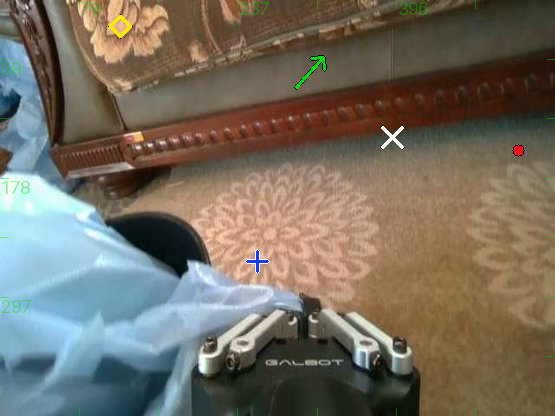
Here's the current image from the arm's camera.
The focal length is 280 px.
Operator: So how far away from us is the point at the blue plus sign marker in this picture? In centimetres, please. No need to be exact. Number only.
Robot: 58
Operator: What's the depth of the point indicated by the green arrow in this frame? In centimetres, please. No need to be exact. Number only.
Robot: 59
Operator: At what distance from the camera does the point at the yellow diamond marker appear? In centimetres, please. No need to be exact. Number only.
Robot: 55
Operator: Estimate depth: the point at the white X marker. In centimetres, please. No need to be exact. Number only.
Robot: 75
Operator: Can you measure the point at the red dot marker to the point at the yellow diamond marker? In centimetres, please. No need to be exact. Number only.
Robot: 84
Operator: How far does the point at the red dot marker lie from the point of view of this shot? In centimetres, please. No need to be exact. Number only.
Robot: 60
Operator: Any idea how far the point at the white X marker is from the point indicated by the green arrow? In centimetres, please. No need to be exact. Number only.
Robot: 28
